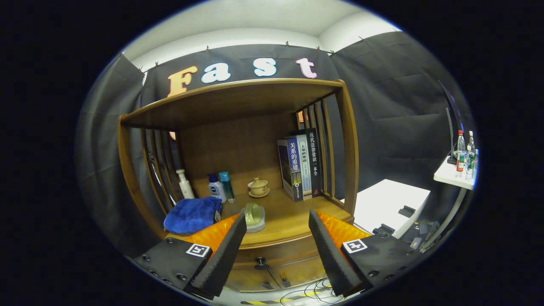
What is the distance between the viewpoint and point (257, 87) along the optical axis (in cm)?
25.4

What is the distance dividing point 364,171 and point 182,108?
1.371m

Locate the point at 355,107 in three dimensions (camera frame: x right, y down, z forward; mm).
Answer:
(764, -566, 1089)

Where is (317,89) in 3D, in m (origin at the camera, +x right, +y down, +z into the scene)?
(0.105, -0.199, 0.296)

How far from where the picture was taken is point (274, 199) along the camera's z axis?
1.692 feet

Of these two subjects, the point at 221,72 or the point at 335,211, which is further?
the point at 221,72

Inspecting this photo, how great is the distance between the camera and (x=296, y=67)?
3.578 ft

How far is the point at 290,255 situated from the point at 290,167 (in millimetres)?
309

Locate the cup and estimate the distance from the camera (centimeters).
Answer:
(259, 187), 52.4 centimeters

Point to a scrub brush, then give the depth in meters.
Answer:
(254, 216), 0.355 meters

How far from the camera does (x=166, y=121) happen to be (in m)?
0.320

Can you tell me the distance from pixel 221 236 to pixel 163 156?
47.0cm

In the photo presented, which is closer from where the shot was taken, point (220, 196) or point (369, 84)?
point (220, 196)

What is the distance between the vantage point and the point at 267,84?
9.56 inches

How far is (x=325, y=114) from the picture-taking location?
0.364 m

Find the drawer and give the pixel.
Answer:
(272,253)

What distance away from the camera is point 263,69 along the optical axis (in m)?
1.012

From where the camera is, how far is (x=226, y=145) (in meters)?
0.577

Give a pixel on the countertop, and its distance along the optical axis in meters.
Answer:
(293, 216), 0.377 meters

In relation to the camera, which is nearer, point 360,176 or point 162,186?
point 162,186

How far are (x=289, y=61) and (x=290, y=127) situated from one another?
3.483ft
